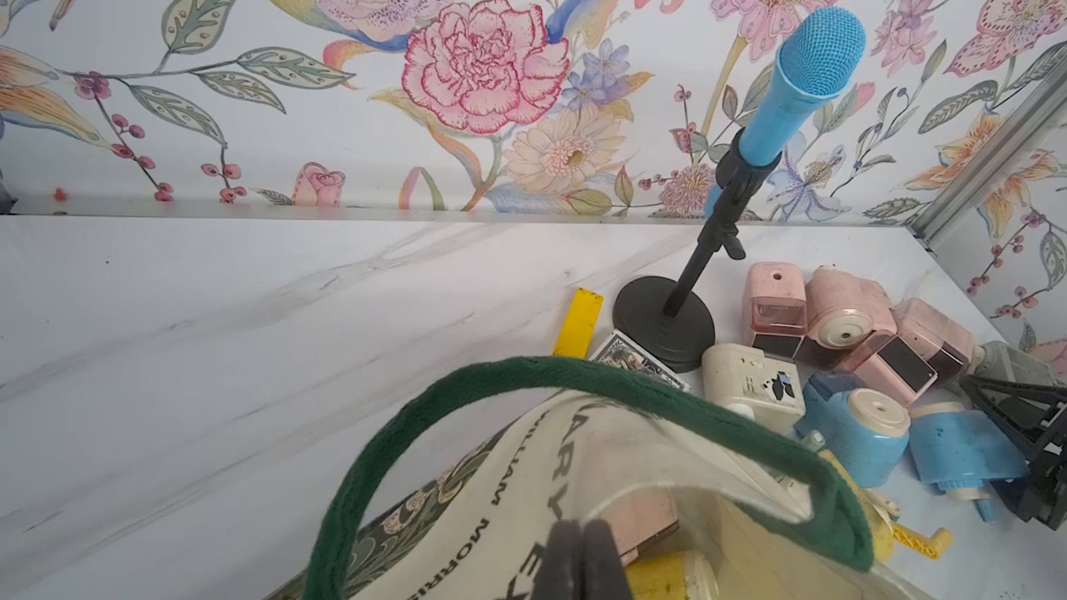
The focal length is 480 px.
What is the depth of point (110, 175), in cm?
45.4
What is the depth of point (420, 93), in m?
0.46
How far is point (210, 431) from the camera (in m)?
0.34
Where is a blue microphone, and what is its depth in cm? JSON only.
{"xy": [664, 317], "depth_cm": 49.4}
